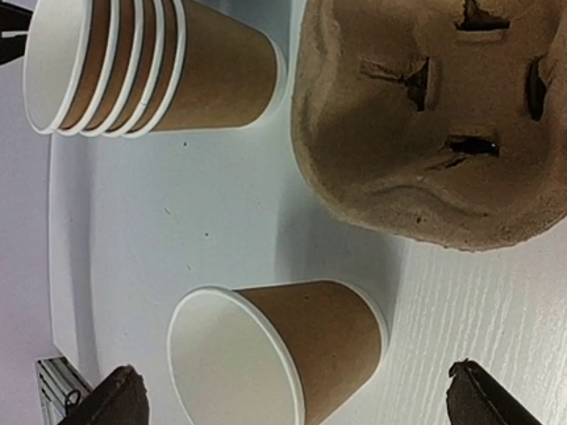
I'd like to know the vertical offset, gripper frame, from my fingers' line to the cup seen at (254, 396). [inches]
3.8 in down
distance left right from fingers to the cup seen at (254, 396)? [inches]
0.8 in left
How much more must the gripper move forward for its fingers to be level with the cup seen at (254, 396)? [inches]
Roughly 2.5 in
